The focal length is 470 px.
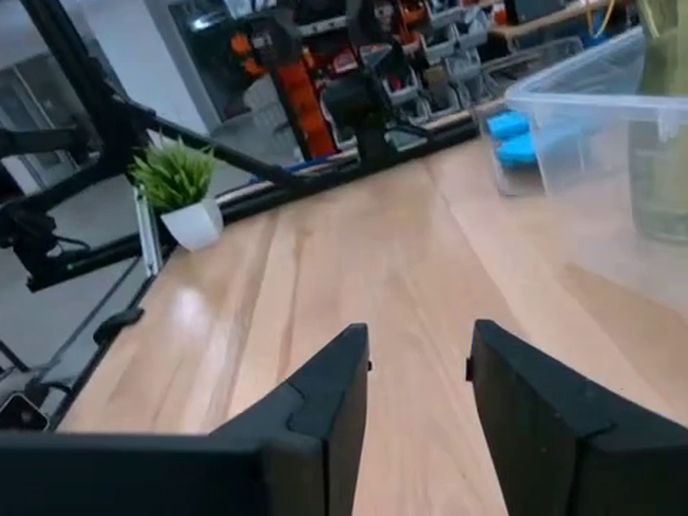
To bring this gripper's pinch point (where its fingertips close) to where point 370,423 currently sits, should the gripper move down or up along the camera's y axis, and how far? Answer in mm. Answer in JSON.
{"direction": "down", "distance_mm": 88}

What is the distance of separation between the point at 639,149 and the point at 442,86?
9.108 feet

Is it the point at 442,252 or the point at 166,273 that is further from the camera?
the point at 166,273

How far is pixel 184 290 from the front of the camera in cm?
60.8

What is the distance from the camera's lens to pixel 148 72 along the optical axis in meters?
5.022

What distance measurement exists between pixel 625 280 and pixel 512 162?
0.278 meters

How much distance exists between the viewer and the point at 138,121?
2.381 ft

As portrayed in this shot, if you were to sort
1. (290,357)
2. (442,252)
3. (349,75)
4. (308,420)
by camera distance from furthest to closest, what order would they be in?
(349,75) > (442,252) > (290,357) > (308,420)

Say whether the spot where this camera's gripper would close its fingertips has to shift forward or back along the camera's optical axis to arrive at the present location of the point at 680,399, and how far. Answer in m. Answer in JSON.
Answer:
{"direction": "forward", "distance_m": 0.125}

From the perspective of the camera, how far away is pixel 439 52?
267.4 cm

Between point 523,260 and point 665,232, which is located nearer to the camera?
point 665,232

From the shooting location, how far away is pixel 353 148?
0.795 metres

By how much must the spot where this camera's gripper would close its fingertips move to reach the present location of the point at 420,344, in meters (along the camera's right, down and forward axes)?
(0.042, 0.046, 0.239)

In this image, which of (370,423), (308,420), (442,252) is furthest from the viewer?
(442,252)

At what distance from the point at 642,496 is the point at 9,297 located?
130.18 inches

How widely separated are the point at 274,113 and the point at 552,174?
3462mm

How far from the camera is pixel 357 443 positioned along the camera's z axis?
0.085m

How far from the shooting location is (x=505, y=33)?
8.473ft

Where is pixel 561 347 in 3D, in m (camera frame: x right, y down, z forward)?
(0.142, 0.059, 0.294)

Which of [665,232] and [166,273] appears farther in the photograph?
[166,273]

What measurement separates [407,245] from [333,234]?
13.1cm

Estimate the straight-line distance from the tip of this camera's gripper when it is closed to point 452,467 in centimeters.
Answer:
17.6

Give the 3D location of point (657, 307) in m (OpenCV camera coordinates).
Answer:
(0.208, 0.033, 0.293)

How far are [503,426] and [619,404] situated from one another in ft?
0.079

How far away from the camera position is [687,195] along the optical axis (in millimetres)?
247

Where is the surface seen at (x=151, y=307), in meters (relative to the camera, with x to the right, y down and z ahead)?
(-0.245, 0.063, 0.600)

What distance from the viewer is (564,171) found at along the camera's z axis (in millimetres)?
323
